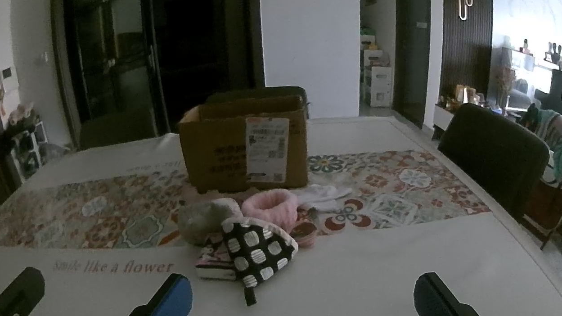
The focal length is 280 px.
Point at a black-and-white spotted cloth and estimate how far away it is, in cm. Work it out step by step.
Position in the image: (259, 247)
Edges: (233, 264), (296, 241)
Size in pixels = √((296 - 233)² + (264 - 241)²) = 67 px
Actual size ≈ 8.6 cm
Distance from the camera = focal length × actual size / size in pixels = 280 × 8.6 / 67 = 35.9 cm
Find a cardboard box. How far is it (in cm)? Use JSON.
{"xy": [212, 131], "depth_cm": 46.5}
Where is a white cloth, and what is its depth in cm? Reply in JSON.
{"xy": [316, 196], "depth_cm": 50.0}
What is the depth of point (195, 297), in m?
0.324
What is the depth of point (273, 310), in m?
0.309
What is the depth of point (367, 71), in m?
3.553
